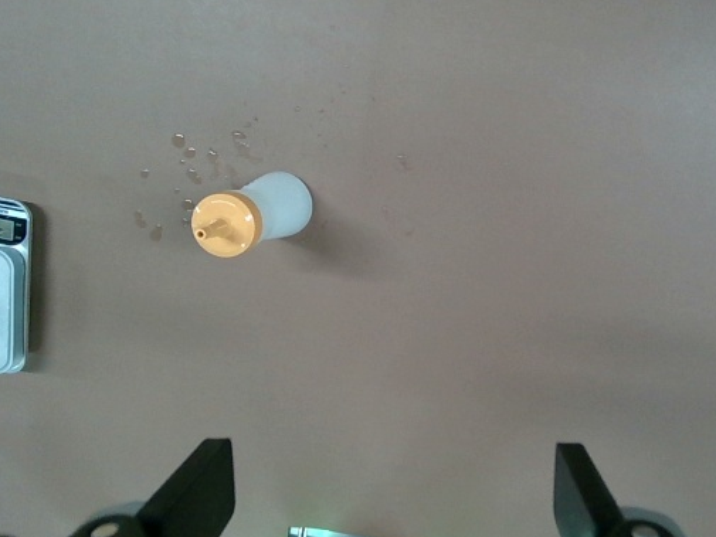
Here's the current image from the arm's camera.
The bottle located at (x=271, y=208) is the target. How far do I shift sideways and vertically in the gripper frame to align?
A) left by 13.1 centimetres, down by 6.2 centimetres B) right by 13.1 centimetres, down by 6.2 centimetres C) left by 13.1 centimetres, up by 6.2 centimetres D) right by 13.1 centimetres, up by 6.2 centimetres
C
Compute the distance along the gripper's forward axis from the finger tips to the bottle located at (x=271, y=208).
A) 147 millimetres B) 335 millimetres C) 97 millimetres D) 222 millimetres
B
